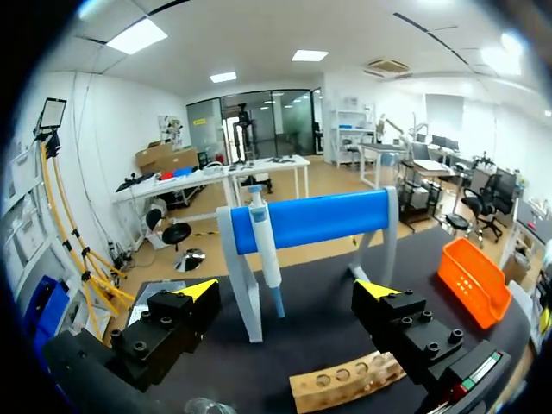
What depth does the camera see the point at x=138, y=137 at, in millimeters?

Depth: 2225 mm.

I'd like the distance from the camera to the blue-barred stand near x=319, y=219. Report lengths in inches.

It's about 10.7 in away.

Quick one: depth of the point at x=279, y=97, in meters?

Depth: 4.808 m.

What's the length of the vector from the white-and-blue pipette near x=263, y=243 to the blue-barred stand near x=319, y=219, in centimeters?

Around 9.3 cm, point to point.

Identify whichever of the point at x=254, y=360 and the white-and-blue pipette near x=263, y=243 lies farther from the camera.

The point at x=254, y=360 is the farther one.

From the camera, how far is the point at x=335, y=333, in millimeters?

Roughly 319 mm.

